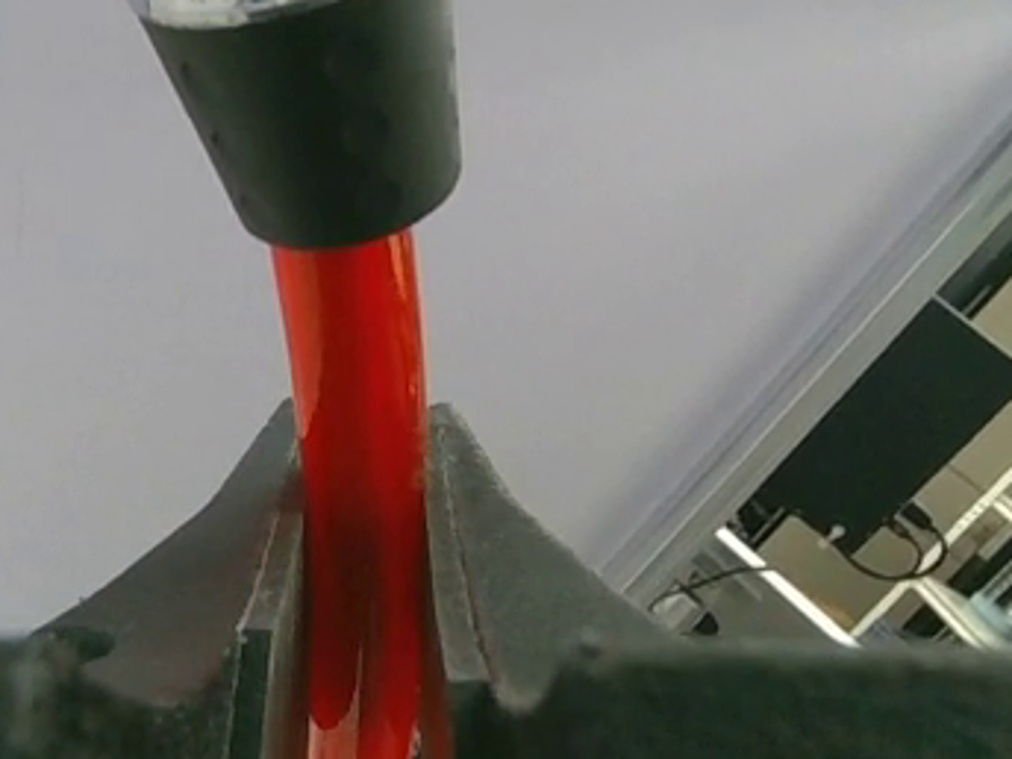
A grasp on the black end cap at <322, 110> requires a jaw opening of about 1.9 centimetres.
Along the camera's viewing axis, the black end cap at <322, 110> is 7.9 centimetres out.
